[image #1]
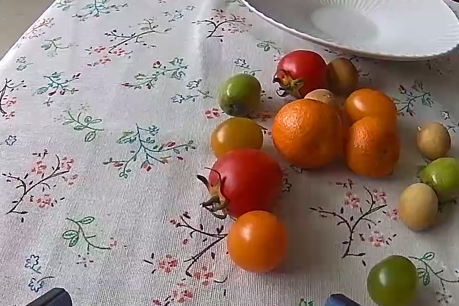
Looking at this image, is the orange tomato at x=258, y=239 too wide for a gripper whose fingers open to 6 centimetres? no
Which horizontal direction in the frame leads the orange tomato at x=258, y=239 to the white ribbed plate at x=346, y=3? right
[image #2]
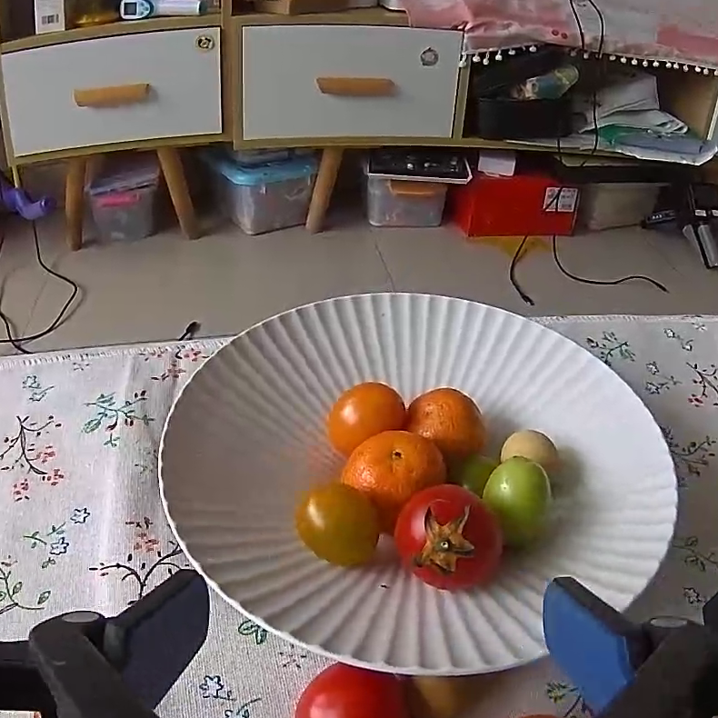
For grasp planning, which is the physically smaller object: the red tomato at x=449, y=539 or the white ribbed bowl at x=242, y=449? the red tomato
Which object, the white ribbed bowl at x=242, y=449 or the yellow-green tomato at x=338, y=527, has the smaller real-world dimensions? the yellow-green tomato
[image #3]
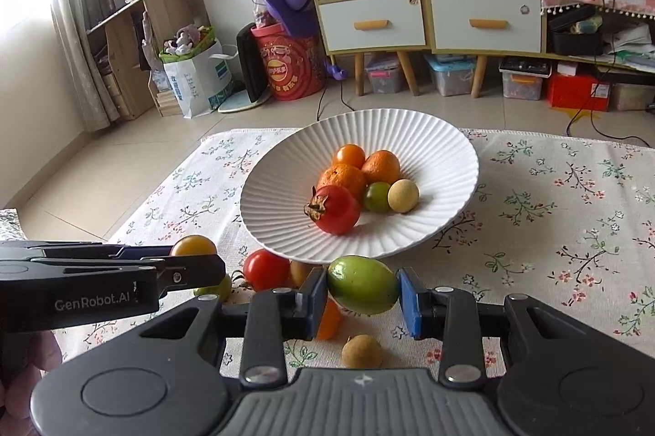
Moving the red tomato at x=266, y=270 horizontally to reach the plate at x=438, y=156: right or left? right
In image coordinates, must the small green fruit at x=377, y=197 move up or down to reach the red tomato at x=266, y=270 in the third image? down
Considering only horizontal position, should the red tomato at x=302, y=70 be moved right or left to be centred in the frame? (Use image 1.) left
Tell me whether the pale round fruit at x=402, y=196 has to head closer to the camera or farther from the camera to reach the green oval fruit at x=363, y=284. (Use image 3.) closer
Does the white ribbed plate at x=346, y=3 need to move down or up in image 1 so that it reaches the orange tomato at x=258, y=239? down
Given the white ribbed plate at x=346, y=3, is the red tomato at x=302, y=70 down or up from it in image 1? down
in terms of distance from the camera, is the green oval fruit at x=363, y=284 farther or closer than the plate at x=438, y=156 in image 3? closer
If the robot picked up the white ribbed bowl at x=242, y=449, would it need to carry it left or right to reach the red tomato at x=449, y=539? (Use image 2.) right
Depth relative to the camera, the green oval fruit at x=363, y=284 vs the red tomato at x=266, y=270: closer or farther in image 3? closer
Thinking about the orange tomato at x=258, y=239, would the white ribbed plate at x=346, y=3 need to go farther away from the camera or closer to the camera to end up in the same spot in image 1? closer
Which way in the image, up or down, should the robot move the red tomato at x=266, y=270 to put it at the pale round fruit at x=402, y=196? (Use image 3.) up
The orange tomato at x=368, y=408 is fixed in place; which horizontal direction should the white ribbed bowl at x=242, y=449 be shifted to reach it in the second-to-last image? right
